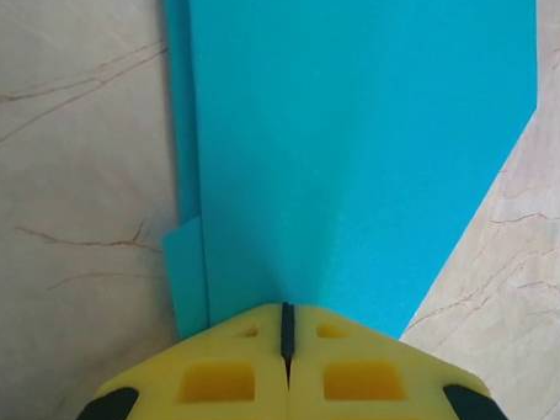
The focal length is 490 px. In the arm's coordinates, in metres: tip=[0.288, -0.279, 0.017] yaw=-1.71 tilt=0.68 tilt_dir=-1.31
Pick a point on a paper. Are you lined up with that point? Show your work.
Paper: at (363, 101)
Where the gripper would land if lowered vertically: (278, 328)
Offset right in the image ≈ 0.019 m
Offset up in the image ≈ 0.043 m
Image right, in the arm's axes = (cos(yaw), sin(yaw)) = (cos(-1.71), sin(-1.71)) = (-0.139, -0.990)
Image up, in the arm's axes = (-sin(yaw), cos(yaw)) = (0.990, -0.139)
Move = offset right · image right + offset up · image up = 0.019 · (-0.139, -0.990) + 0.043 · (0.990, -0.139) = (0.040, -0.025) m
Target = tip + move = (0.288, -0.279) + (0.040, -0.025) = (0.328, -0.304) m
Distance to move = √(0.040² + (-0.025)²) = 0.047 m
Lined up (within 0.02 m)? 0.047 ≥ 0.02, so no
